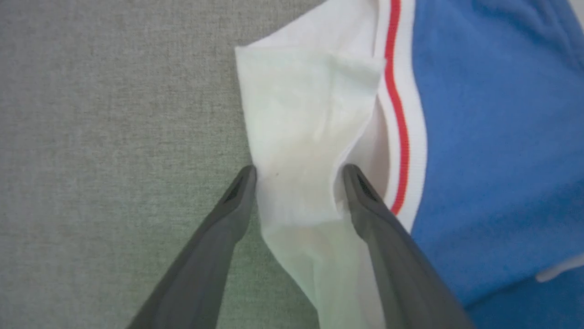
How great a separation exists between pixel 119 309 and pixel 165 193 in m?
0.065

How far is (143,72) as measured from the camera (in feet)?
0.339

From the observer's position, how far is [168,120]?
0.336 feet

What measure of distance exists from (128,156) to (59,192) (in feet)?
0.145

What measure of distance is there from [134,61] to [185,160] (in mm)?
54

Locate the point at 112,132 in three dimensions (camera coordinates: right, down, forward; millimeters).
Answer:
(-86, -11, 104)

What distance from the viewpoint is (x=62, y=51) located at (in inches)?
4.22

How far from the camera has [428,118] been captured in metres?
0.108

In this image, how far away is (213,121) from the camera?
0.101 meters

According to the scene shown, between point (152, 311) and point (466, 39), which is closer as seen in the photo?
point (152, 311)

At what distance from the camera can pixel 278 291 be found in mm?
100

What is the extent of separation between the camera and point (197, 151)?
0.333 ft

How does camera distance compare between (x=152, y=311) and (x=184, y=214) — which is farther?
(x=184, y=214)

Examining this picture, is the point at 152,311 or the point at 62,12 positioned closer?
the point at 152,311

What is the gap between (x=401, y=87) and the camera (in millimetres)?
103

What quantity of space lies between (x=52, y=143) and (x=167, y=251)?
81 mm

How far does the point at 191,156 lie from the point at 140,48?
0.058 metres

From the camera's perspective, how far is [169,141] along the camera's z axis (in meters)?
0.102

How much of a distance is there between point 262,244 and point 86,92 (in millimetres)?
114

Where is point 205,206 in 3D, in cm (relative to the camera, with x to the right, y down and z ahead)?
(-4.0, 2.3, 10.1)

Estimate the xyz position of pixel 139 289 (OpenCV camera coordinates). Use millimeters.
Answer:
(-75, 65, 104)
